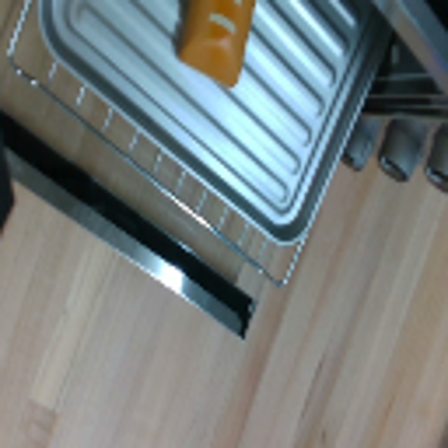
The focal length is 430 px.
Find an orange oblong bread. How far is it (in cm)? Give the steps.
Pixel: (215, 36)
Edge pixels: (181, 33), (246, 45)
Size in the image = sqrt((246 - 181)**2 + (45 - 33)**2) = 66 px
True size ~ 5.2 cm
Depth = focal length * true size / size in the image = 430 * 5.2 / 66 = 33.9 cm
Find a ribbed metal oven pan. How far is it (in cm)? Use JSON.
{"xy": [264, 131], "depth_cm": 38.4}
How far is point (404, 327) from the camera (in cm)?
57.0
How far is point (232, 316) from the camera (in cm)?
46.2
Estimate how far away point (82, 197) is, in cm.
41.6
